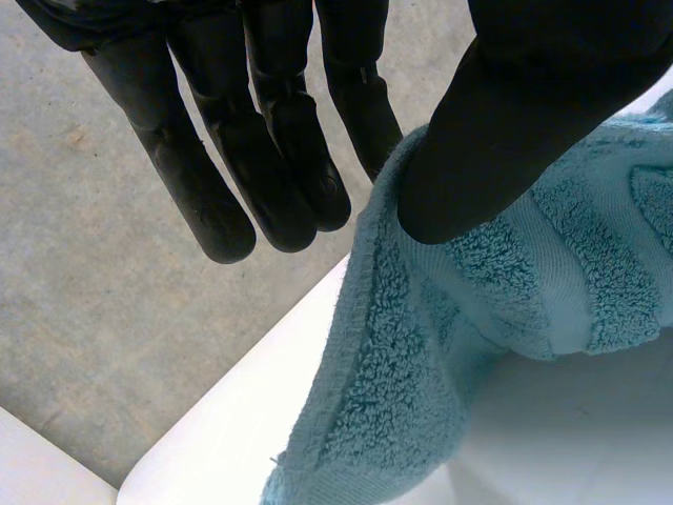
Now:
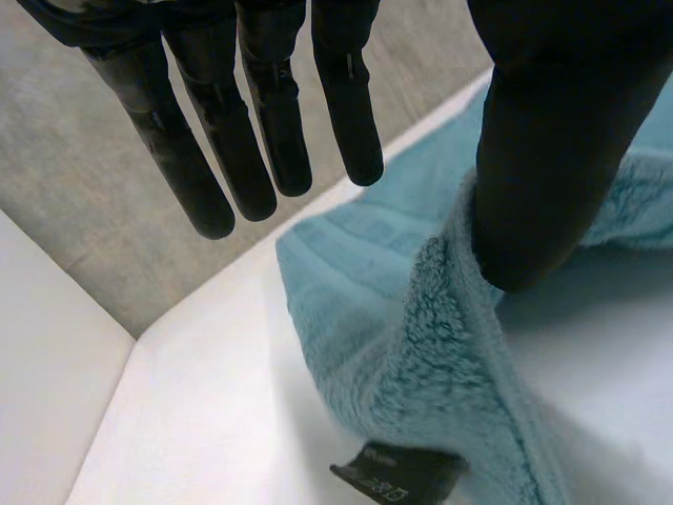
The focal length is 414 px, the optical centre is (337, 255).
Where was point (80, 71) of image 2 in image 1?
[48, 238]
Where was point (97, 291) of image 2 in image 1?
[72, 446]
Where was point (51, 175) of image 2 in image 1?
[20, 339]
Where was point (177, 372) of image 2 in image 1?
out of view
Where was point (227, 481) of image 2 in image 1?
out of view
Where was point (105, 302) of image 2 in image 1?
[82, 455]
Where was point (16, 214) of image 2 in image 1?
out of view
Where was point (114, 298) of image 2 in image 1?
[90, 448]
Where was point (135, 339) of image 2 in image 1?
[116, 489]
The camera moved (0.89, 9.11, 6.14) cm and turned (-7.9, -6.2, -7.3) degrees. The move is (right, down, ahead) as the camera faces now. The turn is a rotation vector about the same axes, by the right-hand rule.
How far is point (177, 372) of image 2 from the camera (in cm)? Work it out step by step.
Match in image 1: out of view, so can't triangulate
Estimated depth ≈ 41.5 cm
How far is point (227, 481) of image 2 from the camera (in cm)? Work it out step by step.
Match in image 1: out of view, so can't triangulate
Estimated depth ≈ 23.6 cm
